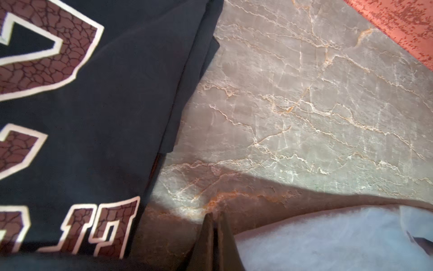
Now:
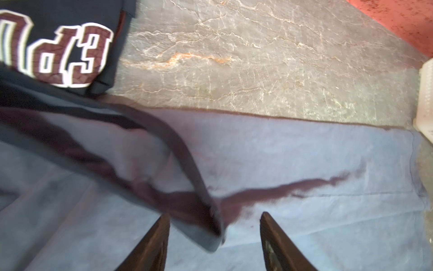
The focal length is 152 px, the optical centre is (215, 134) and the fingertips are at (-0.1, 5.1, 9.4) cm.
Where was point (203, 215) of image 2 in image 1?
out of view
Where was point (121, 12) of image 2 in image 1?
[156, 157]
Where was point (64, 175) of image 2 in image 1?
out of view
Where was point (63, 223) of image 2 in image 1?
out of view
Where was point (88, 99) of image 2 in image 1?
out of view
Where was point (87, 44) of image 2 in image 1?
[102, 240]
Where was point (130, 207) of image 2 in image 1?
out of view
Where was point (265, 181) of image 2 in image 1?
out of view
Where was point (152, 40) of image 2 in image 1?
[189, 176]
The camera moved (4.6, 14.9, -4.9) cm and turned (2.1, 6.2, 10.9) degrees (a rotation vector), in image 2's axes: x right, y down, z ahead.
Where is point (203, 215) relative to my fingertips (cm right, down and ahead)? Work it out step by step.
In image 1: out of view, so can't triangulate
Depth by eye ~ 16.0 cm
Right of the camera ~ -1.3 cm
Down from the camera ~ 8.0 cm
From the fingertips = (right, down, depth) - fingertips = (-1.3, 8.0, 16.0) - (-0.1, 5.1, 9.4) = (-1.2, 2.9, 6.6) cm
Is that point where the fingertips would close? no
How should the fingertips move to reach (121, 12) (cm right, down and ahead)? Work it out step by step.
In image 1: (156, 157)
Lens distortion: small
Corrected for the turn = (156, 157) rotated by (-2.1, -6.2, -10.9) degrees = (142, 177)
Parallax in y = 177 - 12 = 165 px
Pixels from centre = 177 - 134 = 43 px
Depth = (focal length * move down - pixels from centre * move ahead) / parallax = (152 * 14.9 - 43 * (-4.9)) / 165 = (2264.8 - (-210.7)) / 165 = 2475.5 / 165 = 15.0 cm
Right of the camera ~ -9.3 cm
Down from the camera ~ -11.3 cm
From the fingertips = (right, down, depth) - fingertips = (-9.3, -11.3, 15.0) - (-0.1, 5.1, 9.4) = (-9.2, -16.4, 5.6) cm
Is that point where the fingertips would close? no
